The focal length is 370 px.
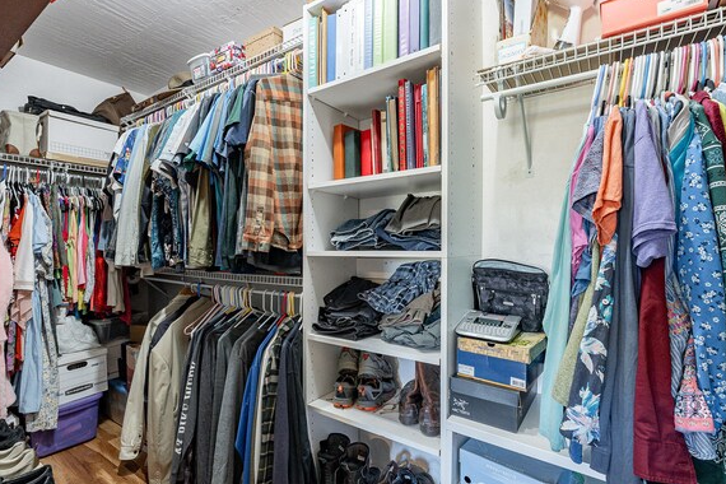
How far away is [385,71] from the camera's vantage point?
1269 millimetres

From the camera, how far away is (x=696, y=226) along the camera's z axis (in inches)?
29.3

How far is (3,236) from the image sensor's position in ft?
6.72

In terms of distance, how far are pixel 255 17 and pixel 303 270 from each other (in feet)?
5.53

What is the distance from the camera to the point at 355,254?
1338mm

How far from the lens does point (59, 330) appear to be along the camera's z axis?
2304 millimetres

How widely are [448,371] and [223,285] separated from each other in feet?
4.78

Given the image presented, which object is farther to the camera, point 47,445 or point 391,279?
point 47,445

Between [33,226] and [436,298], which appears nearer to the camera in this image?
[436,298]

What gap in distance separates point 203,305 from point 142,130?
1032 millimetres

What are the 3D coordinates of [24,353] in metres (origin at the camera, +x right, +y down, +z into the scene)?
(-1.96, 0.65, 2.07)

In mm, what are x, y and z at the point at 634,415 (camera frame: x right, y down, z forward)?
(554, 355, 757)

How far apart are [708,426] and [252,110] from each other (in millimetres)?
1598

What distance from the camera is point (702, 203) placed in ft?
2.43

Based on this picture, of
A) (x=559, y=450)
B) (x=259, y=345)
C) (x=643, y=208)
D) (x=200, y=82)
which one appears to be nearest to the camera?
(x=643, y=208)

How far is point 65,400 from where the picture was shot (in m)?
2.27

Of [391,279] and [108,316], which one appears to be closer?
[391,279]

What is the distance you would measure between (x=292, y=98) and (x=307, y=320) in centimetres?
91

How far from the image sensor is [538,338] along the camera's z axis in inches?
44.8

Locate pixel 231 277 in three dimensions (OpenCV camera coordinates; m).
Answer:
(-0.79, 0.21, 2.17)

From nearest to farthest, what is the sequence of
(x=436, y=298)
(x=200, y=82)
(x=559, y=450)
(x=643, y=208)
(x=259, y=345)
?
(x=643, y=208) → (x=559, y=450) → (x=436, y=298) → (x=259, y=345) → (x=200, y=82)

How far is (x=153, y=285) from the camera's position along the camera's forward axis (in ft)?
9.06

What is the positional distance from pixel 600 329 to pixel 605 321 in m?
0.02
